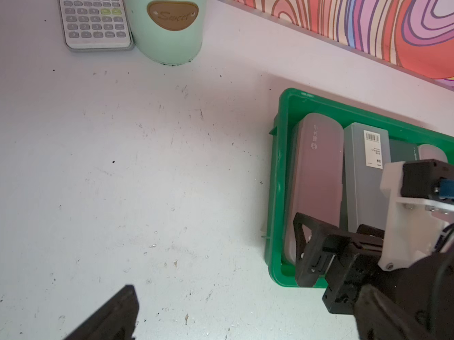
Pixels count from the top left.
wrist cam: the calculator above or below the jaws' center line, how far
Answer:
13.2 cm up
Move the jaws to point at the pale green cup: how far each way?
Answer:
9.6 cm to the left and 11.3 cm up
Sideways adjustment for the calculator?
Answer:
21.0 cm to the left
